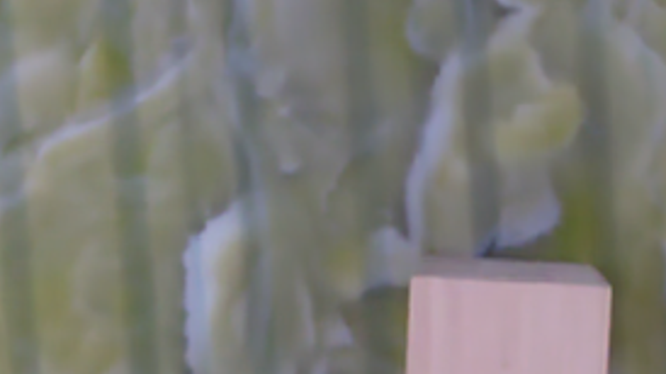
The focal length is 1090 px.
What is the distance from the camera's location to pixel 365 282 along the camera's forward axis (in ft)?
1.25

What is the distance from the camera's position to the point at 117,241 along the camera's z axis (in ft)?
1.29

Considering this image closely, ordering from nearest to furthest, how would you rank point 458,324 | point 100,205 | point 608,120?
point 458,324 → point 608,120 → point 100,205

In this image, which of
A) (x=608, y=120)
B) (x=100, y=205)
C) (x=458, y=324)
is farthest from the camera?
(x=100, y=205)

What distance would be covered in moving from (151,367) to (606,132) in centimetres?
17.6

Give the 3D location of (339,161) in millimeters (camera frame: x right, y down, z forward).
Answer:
(2, -9, 381)

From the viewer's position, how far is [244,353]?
0.39 m

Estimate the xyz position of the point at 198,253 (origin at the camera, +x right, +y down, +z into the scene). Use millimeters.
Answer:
(-45, 23, 389)

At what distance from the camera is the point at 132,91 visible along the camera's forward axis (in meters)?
0.39

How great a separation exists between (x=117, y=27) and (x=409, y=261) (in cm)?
12.7

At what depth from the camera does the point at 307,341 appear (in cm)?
38.5

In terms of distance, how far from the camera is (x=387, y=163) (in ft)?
1.24

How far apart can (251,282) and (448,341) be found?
3.61 inches

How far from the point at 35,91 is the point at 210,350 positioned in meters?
0.11

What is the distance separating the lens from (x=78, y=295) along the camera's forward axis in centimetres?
39.6

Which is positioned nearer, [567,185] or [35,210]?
[567,185]

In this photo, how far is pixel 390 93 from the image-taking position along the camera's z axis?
378 millimetres

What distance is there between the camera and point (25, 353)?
0.40 metres

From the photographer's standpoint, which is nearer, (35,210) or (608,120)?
(608,120)

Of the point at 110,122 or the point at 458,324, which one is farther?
the point at 110,122

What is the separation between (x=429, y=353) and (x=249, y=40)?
0.13 meters

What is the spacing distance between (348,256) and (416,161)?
4.0 centimetres

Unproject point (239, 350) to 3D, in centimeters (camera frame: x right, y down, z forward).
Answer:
(-3.2, 5.6, 38.9)
